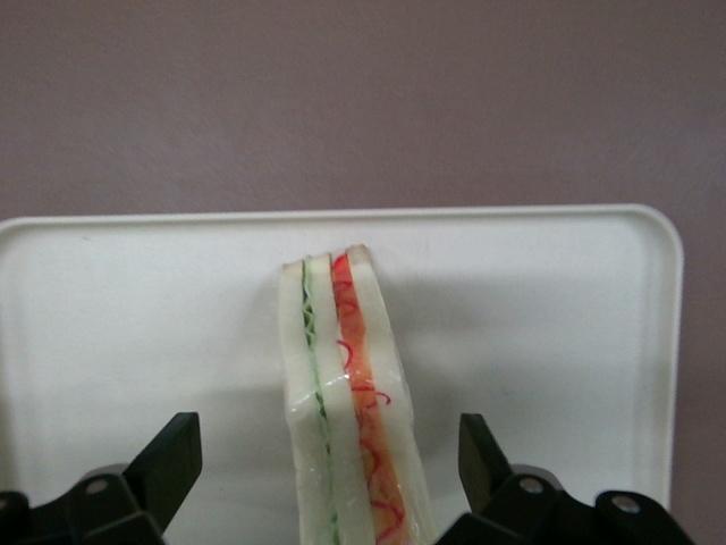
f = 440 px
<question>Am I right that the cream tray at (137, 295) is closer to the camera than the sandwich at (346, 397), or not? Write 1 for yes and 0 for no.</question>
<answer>0</answer>
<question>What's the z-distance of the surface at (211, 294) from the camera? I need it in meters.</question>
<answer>0.234 m.</answer>
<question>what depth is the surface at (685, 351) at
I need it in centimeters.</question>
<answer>26.6 cm.</answer>
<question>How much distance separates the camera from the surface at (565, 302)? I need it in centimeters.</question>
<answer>25.4 cm.</answer>
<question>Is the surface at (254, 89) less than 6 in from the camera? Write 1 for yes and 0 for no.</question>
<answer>0</answer>
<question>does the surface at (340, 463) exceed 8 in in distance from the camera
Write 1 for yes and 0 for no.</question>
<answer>0</answer>
